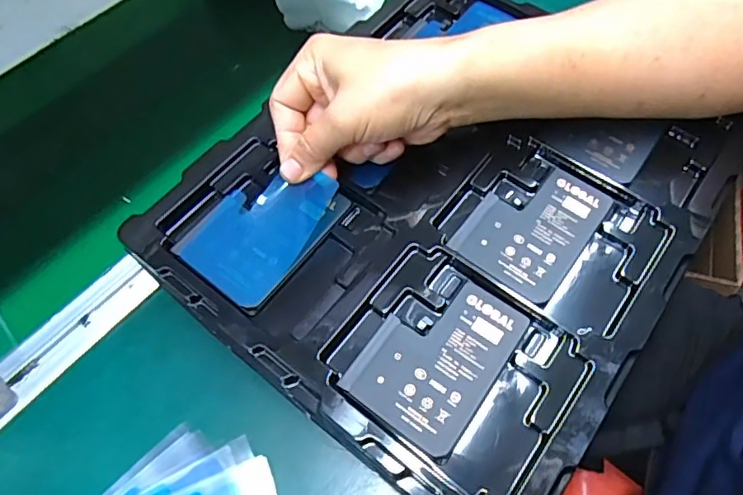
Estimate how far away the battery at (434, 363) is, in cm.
29.1
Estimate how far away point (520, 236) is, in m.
0.328
